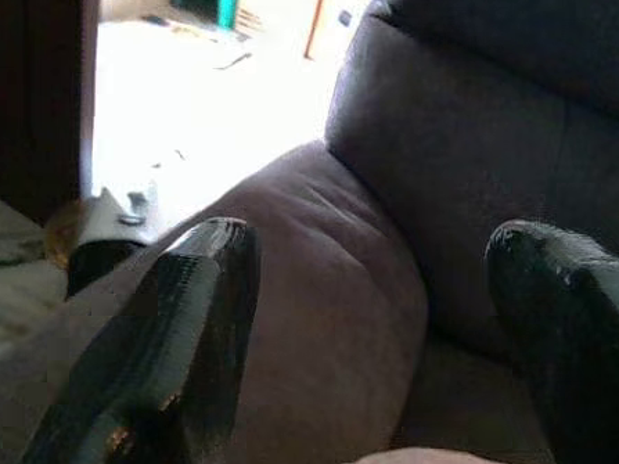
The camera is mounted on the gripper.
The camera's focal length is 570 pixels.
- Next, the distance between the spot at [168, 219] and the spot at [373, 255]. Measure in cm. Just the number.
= 53
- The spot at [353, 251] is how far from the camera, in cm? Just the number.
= 57
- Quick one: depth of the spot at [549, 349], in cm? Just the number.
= 8
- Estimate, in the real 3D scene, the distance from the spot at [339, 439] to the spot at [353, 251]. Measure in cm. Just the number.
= 20
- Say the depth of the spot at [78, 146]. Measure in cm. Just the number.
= 106
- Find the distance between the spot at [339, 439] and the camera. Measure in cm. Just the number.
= 44
